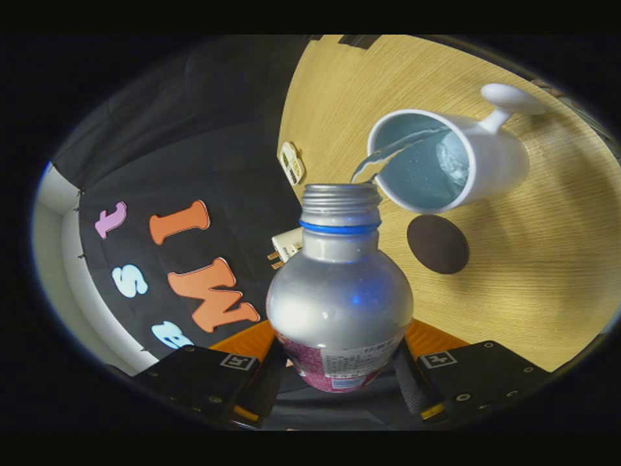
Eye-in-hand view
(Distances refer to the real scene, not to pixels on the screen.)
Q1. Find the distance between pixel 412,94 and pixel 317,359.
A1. 22.6 centimetres or so.

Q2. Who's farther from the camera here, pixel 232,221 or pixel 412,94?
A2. Pixel 232,221 is farther.

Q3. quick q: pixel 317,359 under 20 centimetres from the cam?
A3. Yes.

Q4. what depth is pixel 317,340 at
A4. 7.3 centimetres.

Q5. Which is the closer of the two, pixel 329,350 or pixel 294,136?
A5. Pixel 329,350 is the nearer one.

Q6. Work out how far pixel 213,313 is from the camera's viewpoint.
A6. 63.1 centimetres, roughly.

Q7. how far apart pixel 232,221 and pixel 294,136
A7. They're about 38.0 centimetres apart.

